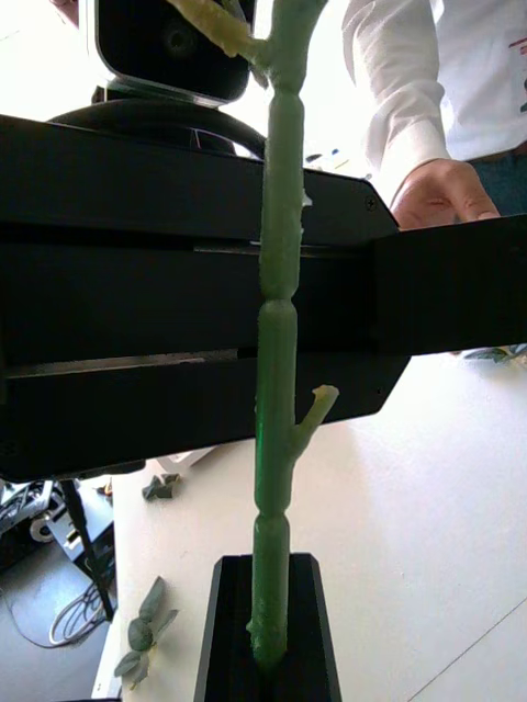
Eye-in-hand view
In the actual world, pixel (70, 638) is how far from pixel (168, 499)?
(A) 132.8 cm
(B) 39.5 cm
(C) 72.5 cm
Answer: A
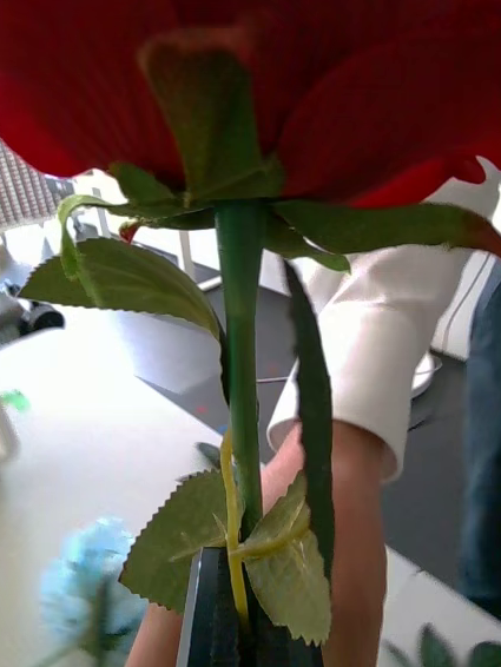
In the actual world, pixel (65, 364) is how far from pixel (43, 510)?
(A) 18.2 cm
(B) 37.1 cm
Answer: B
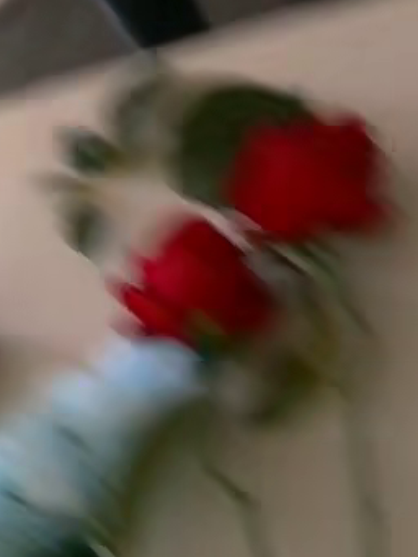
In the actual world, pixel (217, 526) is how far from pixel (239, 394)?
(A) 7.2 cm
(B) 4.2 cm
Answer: A
